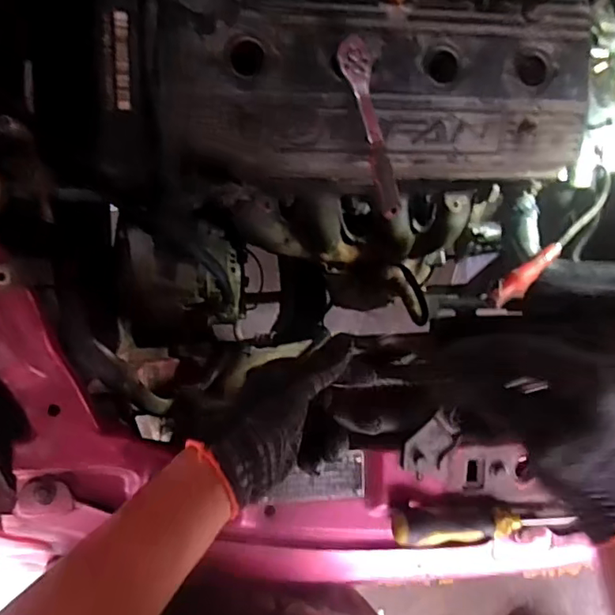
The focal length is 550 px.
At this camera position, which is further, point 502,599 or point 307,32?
point 502,599

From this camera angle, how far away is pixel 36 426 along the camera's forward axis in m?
0.435

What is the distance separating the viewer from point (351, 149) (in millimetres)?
490

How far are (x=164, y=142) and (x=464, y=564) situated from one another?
1.499ft

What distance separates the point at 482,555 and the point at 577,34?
483mm

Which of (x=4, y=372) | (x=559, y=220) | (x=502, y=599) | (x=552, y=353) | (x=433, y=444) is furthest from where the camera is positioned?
(x=502, y=599)

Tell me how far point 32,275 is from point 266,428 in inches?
8.06

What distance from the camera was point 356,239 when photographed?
0.647m

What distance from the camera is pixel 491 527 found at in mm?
482

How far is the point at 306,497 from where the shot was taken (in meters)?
0.480

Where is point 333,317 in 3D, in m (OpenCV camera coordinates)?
(0.062, 0.024, 1.337)

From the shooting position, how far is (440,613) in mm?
1371

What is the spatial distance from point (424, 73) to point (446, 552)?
1.406 ft

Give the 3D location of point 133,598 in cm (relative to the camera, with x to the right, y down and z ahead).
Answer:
(-10.2, 17.0, 32.2)

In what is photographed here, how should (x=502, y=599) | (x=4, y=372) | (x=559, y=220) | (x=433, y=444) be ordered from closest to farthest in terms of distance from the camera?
(x=4, y=372)
(x=433, y=444)
(x=559, y=220)
(x=502, y=599)

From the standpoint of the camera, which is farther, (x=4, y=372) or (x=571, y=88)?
(x=571, y=88)

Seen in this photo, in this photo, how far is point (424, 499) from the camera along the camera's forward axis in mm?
486

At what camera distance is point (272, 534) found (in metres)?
0.472

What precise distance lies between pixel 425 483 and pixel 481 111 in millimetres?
336

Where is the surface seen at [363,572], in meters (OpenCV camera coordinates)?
(0.050, 0.237, 0.491)

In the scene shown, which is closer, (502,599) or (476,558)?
(476,558)

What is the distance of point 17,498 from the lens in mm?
442

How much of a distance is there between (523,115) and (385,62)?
0.452 feet
